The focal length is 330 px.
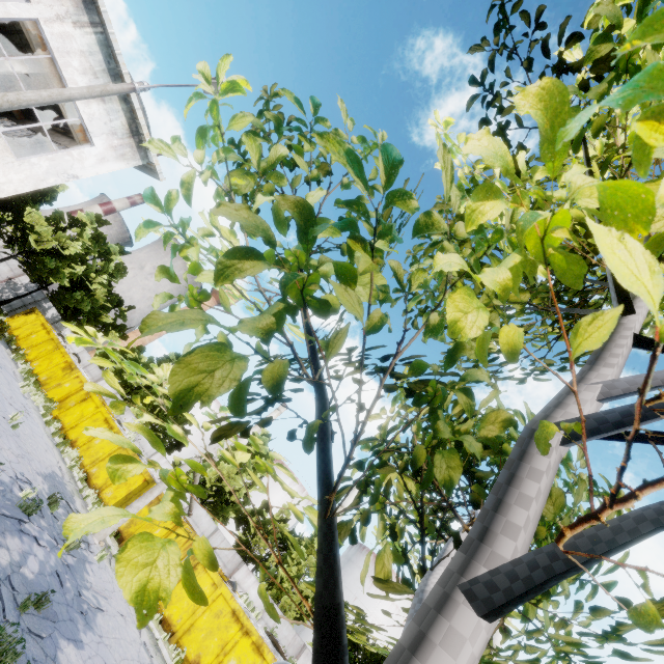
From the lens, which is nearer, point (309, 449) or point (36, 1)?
point (309, 449)

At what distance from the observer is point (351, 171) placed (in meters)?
1.27

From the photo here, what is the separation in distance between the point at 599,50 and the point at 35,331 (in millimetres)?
36671

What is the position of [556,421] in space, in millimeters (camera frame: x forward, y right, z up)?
(1681, 1137, -454)

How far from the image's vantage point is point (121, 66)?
12.5 meters

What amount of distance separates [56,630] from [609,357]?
11.7 meters

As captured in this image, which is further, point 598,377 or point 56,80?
point 56,80

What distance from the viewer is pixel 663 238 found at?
52.1 inches

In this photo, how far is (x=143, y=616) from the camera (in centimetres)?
79

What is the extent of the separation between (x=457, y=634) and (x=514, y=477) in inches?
26.3

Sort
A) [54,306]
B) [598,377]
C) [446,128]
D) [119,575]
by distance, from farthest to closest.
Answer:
[54,306]
[446,128]
[598,377]
[119,575]

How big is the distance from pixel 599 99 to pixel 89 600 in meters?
14.8

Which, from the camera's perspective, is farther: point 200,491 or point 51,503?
point 51,503

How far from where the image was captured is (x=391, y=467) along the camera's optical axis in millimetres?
2887

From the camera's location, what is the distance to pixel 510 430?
278cm

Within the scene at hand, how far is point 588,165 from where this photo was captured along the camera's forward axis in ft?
8.64

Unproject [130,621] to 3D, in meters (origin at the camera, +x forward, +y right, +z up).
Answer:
(11.38, -6.92, -9.94)

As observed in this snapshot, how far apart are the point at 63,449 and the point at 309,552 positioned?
17.2 metres

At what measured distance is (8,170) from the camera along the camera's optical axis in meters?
11.8

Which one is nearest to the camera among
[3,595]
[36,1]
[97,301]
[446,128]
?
[446,128]

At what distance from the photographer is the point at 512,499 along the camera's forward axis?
1448 millimetres

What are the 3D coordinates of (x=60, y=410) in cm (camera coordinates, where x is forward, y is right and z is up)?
(2170, -1774, -512)

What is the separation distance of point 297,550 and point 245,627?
16.7 metres
